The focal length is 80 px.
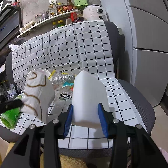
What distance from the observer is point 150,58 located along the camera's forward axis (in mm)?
349

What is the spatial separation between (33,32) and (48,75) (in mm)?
786

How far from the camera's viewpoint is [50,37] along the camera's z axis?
36.6cm

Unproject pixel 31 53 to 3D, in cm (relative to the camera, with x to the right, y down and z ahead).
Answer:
(-31.5, -19.0, 37.9)

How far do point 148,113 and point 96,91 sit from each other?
187mm

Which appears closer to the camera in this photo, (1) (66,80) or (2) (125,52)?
(1) (66,80)

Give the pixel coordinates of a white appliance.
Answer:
[93,11]

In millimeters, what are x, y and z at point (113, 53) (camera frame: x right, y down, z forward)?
(151, -162, 378)

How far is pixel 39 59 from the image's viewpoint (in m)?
0.391

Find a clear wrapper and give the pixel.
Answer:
(64, 95)

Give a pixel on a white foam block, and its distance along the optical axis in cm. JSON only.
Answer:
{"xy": [89, 98], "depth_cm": 11.3}

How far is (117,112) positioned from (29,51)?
1.786 feet

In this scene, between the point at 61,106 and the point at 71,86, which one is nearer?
the point at 61,106

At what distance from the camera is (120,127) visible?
60mm

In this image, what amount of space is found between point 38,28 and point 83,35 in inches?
29.43

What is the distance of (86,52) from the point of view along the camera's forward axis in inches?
15.35

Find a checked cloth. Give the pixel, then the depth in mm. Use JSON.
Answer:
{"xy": [79, 42], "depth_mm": 378}

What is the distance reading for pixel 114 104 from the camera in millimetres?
238

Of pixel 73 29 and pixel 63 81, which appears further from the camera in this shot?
pixel 73 29

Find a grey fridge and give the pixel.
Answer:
[152, 51]

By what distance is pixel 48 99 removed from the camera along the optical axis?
19.1 cm

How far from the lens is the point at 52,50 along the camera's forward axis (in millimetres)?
384
